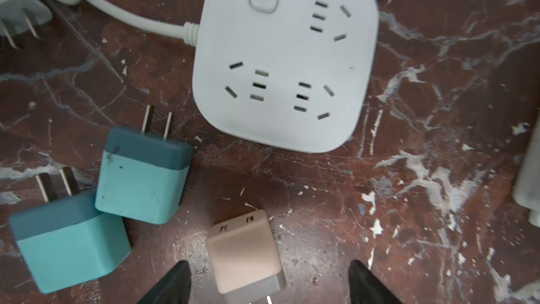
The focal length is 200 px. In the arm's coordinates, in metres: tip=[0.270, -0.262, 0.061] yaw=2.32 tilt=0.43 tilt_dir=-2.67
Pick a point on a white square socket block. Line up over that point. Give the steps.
White square socket block: pixel (283, 63)
Going straight down, the gripper lands at: (261, 244)
Error right in the picture ≈ 0.011 m
Error up in the picture ≈ 0.099 m
Picture right, in the arm's axes = (cos(yaw), sin(yaw)) = (cos(2.32), sin(2.32)) = (-0.681, 0.732)
Picture up, in the arm's axes = (-sin(yaw), cos(yaw)) = (-0.732, -0.681)
Move = error right * picture right + error up * picture up = 0.011 * (-0.681, 0.732) + 0.099 * (-0.732, -0.681) = (-0.080, -0.059) m
Target = tip + move = (0.270, -0.262) + (-0.080, -0.059) = (0.190, -0.321) m
Distance to move = sqrt((-0.080)^2 + (-0.059)^2) = 0.099 m
Lined up already (within 0.02 m)? 0.099 >= 0.02, so no
